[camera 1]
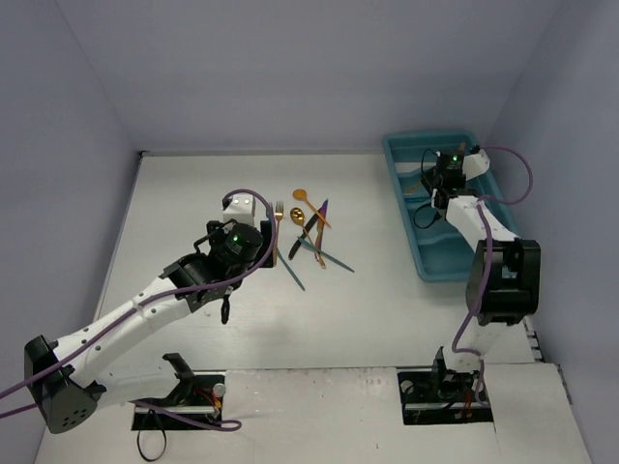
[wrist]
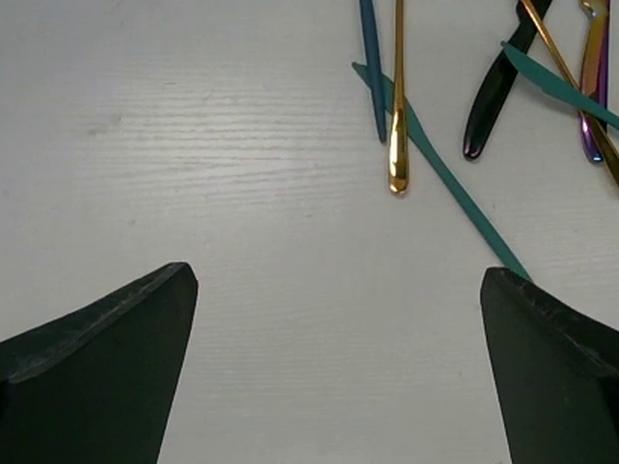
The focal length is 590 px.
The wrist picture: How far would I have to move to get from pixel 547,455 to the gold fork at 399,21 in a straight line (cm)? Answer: 30.6
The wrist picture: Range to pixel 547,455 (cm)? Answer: 9.9
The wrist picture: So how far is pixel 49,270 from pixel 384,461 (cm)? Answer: 21.8
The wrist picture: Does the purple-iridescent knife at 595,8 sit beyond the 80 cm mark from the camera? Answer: no
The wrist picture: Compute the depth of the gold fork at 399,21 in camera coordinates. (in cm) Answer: 35.4
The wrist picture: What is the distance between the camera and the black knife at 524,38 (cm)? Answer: 34.7
